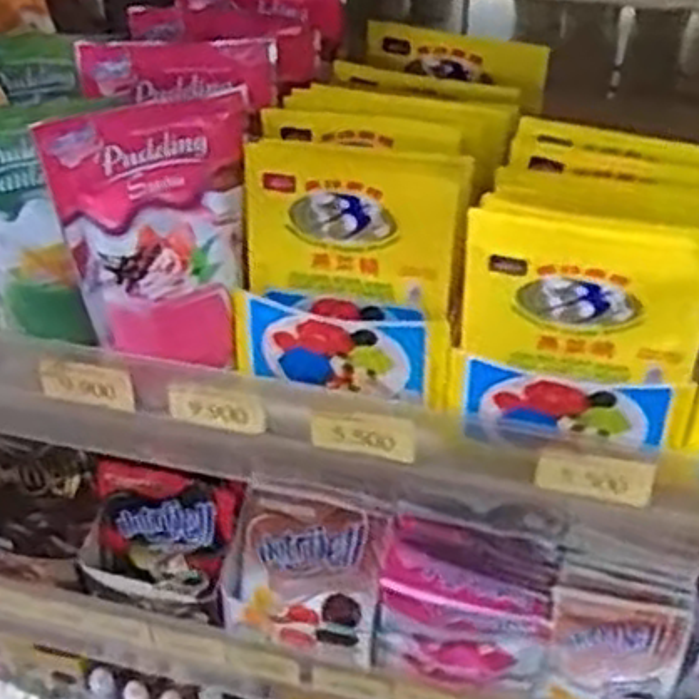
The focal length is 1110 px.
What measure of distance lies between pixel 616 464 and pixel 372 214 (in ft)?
0.53

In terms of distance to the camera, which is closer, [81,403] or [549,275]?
[549,275]

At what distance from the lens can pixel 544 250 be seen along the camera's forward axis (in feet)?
1.55

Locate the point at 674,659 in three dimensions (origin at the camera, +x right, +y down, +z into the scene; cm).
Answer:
(19.1, 18.3, 68.2)

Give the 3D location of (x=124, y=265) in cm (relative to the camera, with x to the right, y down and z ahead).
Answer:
(-11.0, -4.1, 54.0)

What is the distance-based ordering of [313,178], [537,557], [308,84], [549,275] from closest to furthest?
[549,275], [313,178], [308,84], [537,557]

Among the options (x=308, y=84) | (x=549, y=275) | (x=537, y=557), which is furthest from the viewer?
(x=537, y=557)

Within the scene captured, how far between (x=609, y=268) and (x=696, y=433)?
0.10m

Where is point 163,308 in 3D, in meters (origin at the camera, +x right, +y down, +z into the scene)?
(-0.095, -0.021, 0.561)

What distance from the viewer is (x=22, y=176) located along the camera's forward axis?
1.719ft

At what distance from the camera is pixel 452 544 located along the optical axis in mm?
704

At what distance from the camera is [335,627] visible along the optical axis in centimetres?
74.3

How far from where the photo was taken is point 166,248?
0.54 m

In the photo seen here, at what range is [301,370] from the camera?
0.56 metres

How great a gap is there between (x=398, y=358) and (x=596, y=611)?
0.23 metres

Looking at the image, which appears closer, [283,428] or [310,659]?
[283,428]

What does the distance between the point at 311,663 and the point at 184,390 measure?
0.26 metres

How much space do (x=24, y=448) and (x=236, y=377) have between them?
273 mm

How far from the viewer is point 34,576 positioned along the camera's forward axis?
77.8cm

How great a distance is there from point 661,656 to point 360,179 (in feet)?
1.17

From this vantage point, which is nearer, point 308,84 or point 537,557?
point 308,84

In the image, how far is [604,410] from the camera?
0.52 metres

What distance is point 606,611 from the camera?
0.67 meters
